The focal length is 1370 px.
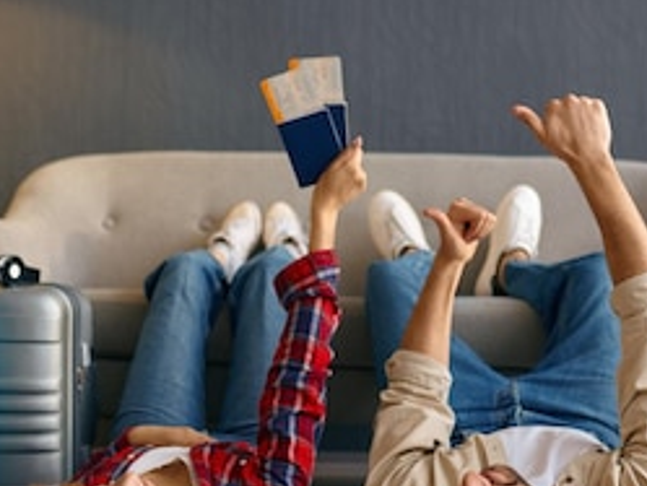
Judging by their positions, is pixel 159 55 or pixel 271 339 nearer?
pixel 271 339

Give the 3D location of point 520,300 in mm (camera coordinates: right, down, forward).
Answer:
(448, 130, 3091)

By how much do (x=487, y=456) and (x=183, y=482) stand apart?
50 cm

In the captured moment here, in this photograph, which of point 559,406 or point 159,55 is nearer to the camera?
point 559,406

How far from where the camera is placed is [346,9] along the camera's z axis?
13.8ft

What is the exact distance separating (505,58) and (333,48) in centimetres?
53

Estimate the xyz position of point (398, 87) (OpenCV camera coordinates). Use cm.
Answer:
(23, -48, 420)

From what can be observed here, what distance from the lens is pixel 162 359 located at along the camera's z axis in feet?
9.33

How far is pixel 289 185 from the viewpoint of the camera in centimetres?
396

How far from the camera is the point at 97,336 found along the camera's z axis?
3136 millimetres

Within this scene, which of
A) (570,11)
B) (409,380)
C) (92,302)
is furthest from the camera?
(570,11)

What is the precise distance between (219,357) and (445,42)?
151cm

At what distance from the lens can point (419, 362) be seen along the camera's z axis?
2.22 meters

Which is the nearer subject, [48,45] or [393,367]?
[393,367]

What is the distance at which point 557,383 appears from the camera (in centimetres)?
265

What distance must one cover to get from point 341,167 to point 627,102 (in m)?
2.11

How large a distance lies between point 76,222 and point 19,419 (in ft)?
4.37

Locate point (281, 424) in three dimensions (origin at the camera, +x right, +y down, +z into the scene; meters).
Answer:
(-0.07, 0.30, 2.25)

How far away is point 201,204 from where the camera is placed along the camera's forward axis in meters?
3.96

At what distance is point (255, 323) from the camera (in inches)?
118

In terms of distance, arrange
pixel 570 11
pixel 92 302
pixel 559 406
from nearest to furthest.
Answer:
pixel 559 406 < pixel 92 302 < pixel 570 11

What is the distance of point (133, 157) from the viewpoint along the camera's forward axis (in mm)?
4050

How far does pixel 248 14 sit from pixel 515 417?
2.02 meters
